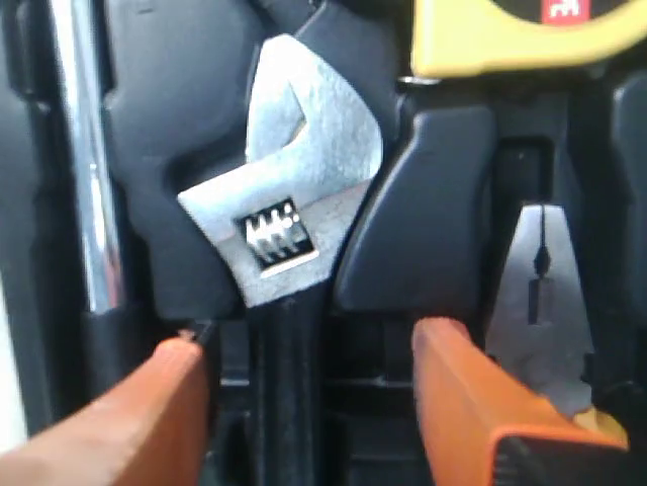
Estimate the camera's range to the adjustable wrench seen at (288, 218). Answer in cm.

11.2 cm.

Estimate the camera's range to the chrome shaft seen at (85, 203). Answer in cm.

11.9 cm.

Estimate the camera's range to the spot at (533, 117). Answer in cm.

11.3 cm.

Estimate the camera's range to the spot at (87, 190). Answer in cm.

11.9 cm.

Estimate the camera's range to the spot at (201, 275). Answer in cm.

11.8 cm.

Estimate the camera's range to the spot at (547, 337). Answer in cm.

11.6 cm.

